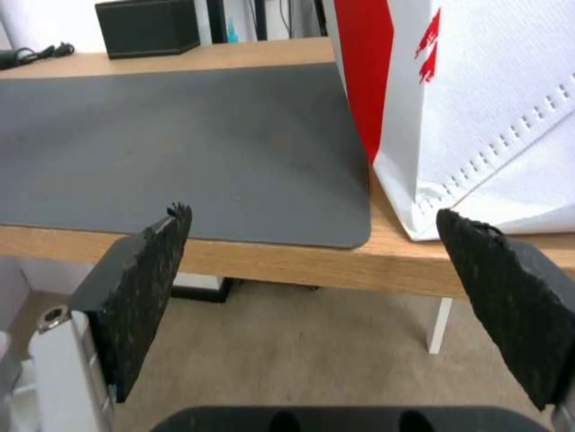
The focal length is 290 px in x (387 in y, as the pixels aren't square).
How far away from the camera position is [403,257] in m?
0.20

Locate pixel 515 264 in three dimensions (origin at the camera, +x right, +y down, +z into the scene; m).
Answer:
(0.068, 0.011, 0.086)

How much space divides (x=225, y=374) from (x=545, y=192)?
41.97 inches

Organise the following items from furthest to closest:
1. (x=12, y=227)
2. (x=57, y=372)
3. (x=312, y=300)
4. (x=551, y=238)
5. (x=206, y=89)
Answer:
1. (x=312, y=300)
2. (x=206, y=89)
3. (x=12, y=227)
4. (x=551, y=238)
5. (x=57, y=372)

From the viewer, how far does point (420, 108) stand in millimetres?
168

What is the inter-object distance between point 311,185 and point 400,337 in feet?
3.25

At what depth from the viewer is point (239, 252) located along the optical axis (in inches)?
8.80

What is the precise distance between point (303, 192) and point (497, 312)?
0.17m

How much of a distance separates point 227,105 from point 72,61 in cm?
63.9

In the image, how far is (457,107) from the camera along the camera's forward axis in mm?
163

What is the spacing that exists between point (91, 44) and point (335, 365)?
1.12 meters

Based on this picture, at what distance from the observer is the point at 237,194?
258 millimetres

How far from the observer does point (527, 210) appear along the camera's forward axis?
6.96 inches

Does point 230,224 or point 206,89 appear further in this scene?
point 206,89

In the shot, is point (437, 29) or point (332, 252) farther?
point (332, 252)

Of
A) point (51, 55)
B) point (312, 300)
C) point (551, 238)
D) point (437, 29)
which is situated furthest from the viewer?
point (312, 300)

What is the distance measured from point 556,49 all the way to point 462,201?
0.237 feet

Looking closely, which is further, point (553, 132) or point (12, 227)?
point (12, 227)

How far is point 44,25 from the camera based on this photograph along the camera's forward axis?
0.88m

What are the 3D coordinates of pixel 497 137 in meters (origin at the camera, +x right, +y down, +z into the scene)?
(0.120, -0.034, 0.165)

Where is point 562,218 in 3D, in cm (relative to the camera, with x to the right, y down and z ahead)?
(16.7, 0.1, 17.5)

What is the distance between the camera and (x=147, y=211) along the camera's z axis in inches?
9.87

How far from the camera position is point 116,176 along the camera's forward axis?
0.30 metres
